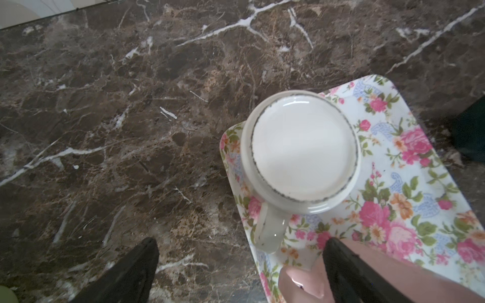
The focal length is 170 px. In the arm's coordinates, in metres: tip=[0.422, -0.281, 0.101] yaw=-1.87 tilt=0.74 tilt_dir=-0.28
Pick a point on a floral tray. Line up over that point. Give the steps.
Floral tray: at (405, 210)
Where the gripper would land: (240, 227)
Error right in the picture ≈ 0.173 m
Error up in the picture ≈ 0.016 m
Picture right, in the arm's axes = (cos(yaw), sin(yaw)) = (cos(-1.87), sin(-1.87)) = (-0.295, -0.956)
Picture up, in the arm's axes = (-sin(yaw), cos(yaw)) = (0.956, -0.295)
Move = error right × picture right + error up × picture up = 0.173 × (-0.295, -0.956) + 0.016 × (0.956, -0.295) = (-0.036, -0.170) m
Target = tip + move = (0.422, -0.281) + (-0.036, -0.170) = (0.386, -0.451) m
Length of the move = √((-0.036)² + (-0.170)²) = 0.174 m
Lined up before moving (within 0.02 m)? 0.174 ≥ 0.02, so no
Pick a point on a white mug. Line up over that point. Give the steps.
White mug: at (300, 146)
Where the gripper would land: (240, 227)
Error right in the picture ≈ 0.040 m
Error up in the picture ≈ 0.056 m
Picture right, in the arm's axes = (cos(yaw), sin(yaw)) = (cos(-1.87), sin(-1.87)) = (-0.295, -0.956)
Picture up, in the arm's axes = (-sin(yaw), cos(yaw)) = (0.956, -0.295)
Move = error right × picture right + error up × picture up = 0.040 × (-0.295, -0.956) + 0.056 × (0.956, -0.295) = (0.042, -0.055) m
Target = tip + move = (0.422, -0.281) + (0.042, -0.055) = (0.464, -0.336) m
Length of the move = √(0.042² + (-0.055)²) = 0.069 m
Lined up before moving (within 0.02 m)? 0.069 ≥ 0.02, so no
